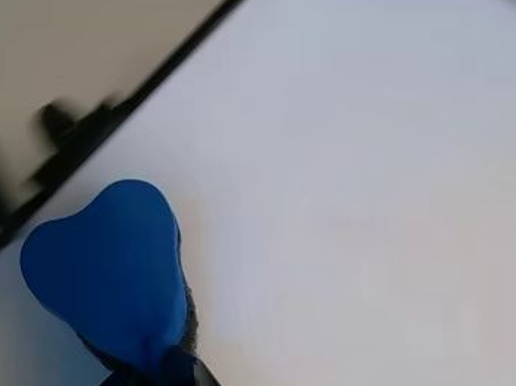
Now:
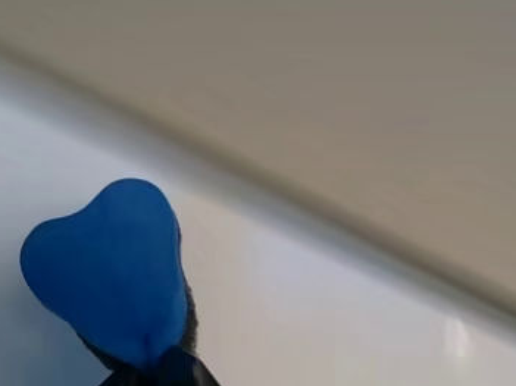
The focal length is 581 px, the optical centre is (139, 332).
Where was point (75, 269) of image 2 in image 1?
moved
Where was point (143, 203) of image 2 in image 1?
moved
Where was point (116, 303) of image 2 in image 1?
moved
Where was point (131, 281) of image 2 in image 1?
moved
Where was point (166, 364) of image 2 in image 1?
on the gripper
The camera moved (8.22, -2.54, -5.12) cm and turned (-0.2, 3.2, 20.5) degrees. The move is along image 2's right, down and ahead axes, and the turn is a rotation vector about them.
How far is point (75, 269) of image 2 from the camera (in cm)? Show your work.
In image 1: it moved, so can't triangulate
Depth by eye ≈ 13.0 cm
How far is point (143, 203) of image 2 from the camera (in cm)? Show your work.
In image 1: it moved, so can't triangulate
Depth by eye ≈ 13.0 cm
